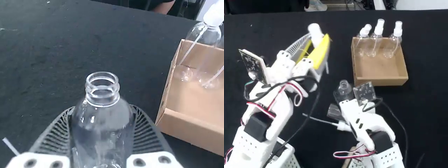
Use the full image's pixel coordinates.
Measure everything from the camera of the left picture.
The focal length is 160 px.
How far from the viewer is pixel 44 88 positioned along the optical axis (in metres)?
0.253

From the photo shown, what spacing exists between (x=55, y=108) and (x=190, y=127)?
0.590 feet

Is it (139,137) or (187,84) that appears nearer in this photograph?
(139,137)

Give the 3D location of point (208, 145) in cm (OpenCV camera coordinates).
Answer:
(11.8, 7.6, 19.1)

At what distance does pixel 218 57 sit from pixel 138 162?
0.248 meters

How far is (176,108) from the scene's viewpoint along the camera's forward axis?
0.767 feet

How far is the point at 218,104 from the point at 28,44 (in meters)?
0.345

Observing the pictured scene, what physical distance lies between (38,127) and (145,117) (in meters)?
0.166

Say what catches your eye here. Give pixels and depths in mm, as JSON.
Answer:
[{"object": "open bottle", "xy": [102, 105], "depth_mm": 105}]

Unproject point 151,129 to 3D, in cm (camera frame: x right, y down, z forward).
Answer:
(2.6, 3.0, 10.0)

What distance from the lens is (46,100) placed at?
241 millimetres

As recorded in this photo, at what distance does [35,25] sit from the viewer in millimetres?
345

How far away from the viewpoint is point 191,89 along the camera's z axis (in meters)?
0.251

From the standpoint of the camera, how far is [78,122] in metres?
0.109

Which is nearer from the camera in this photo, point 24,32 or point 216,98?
point 216,98

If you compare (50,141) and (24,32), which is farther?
(24,32)

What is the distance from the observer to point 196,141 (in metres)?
0.196

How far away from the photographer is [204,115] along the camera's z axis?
0.225 metres
